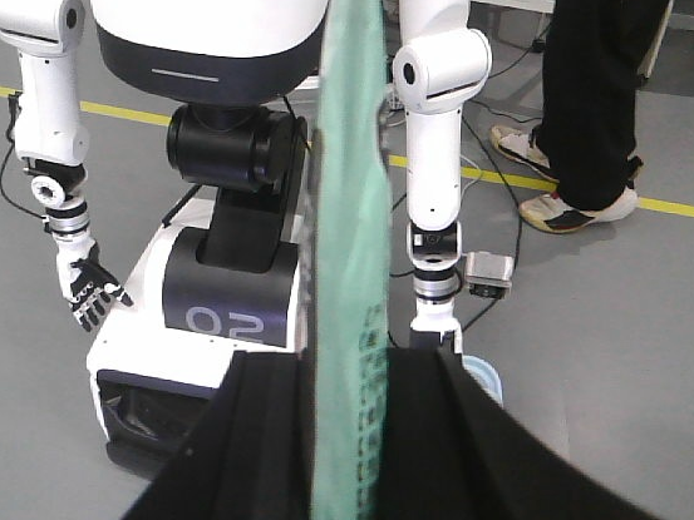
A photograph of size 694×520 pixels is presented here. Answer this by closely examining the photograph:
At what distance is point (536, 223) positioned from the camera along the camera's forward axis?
186.3 cm

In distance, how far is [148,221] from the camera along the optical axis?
169.7 centimetres

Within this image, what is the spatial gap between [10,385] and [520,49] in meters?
2.370

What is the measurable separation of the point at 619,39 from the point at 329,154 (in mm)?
1613

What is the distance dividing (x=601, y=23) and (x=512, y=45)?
1364mm

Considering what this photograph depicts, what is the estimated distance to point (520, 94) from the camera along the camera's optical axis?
243.0cm

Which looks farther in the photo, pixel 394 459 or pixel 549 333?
pixel 549 333

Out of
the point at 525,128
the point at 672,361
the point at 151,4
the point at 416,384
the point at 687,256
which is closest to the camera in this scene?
the point at 416,384

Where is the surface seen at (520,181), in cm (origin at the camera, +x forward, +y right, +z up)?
(201.7, 56.4, 25.8)

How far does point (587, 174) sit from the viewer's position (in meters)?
1.738

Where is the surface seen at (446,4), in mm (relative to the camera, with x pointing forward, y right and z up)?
(671, 109, 281)

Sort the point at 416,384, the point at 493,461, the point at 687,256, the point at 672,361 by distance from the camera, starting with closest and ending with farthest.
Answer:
1. the point at 493,461
2. the point at 416,384
3. the point at 672,361
4. the point at 687,256

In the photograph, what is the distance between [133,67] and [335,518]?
69.1cm

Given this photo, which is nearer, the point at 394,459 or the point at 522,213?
the point at 394,459

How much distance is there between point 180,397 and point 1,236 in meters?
0.881

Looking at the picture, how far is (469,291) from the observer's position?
1.637 m

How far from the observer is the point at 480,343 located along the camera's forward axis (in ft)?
4.998

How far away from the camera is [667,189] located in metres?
2.053

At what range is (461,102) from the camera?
0.760 m

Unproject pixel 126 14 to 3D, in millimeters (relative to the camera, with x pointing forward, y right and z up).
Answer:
(644, -233, 261)

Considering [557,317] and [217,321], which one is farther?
[557,317]

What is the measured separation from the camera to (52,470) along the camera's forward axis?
3.870 feet

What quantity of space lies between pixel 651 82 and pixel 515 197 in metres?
1.168
